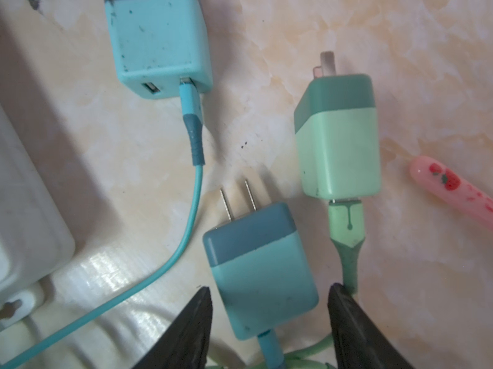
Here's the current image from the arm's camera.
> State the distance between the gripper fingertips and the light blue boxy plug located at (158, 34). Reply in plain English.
The light blue boxy plug located at (158, 34) is 12.1 cm away.
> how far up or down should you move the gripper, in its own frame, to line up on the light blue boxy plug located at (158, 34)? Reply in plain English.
The up/down offset of the light blue boxy plug located at (158, 34) from the tool axis, in the gripper's own frame, is 10.0 cm up.
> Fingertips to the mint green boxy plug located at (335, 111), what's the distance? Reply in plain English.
Around 8.0 cm, I'd say.
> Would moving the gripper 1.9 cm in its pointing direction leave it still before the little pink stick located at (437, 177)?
yes
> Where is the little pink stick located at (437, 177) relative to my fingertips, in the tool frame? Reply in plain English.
Using the gripper's own axes, the move from the fingertips to the little pink stick located at (437, 177) is 8.9 cm right, 3.8 cm up and 3.9 cm forward.
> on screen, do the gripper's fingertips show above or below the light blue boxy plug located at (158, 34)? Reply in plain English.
In the picture, the gripper's fingertips are below the light blue boxy plug located at (158, 34).
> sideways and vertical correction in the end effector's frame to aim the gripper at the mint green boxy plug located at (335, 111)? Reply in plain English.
Aligning the claw with the mint green boxy plug located at (335, 111) in the end effector's frame takes 2.4 cm right and 7.4 cm up.
